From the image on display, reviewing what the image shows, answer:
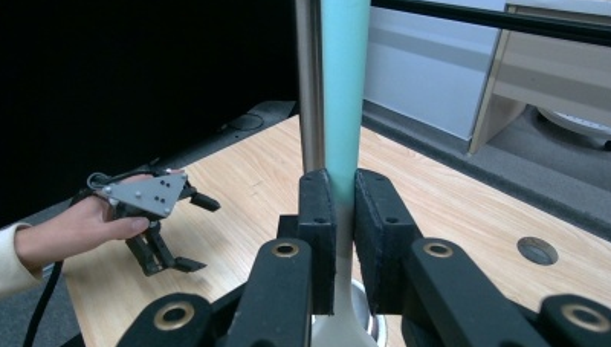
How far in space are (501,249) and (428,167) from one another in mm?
201

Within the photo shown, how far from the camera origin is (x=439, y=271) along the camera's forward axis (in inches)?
2.41

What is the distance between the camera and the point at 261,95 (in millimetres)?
1880

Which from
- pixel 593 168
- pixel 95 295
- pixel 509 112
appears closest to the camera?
pixel 95 295

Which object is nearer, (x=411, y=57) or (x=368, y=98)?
(x=411, y=57)

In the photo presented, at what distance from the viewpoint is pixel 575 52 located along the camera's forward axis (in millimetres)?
1138

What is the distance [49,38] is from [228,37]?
2.285 feet

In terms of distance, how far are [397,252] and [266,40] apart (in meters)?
1.83

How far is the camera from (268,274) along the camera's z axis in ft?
0.20

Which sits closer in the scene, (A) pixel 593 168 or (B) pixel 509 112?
(A) pixel 593 168

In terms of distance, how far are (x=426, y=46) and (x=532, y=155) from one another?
2.360 ft

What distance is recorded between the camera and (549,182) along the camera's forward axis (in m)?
1.39

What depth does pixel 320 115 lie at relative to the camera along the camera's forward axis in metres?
0.21

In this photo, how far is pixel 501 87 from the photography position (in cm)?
137.2

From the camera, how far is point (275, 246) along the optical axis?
7.0 centimetres

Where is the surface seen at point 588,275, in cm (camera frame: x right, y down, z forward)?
(36.5, 13.2, 41.6)

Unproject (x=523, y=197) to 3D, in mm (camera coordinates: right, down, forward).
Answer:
(892, 100, 1331)

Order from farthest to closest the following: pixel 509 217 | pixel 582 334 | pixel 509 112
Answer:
pixel 509 112 > pixel 509 217 > pixel 582 334

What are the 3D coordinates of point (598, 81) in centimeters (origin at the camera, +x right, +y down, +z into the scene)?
(101.4, -31.8, 112.2)

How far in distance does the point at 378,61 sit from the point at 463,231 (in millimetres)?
1457

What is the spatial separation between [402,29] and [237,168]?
1.30m

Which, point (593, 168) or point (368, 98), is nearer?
point (593, 168)

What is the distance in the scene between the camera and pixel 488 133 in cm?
160.3
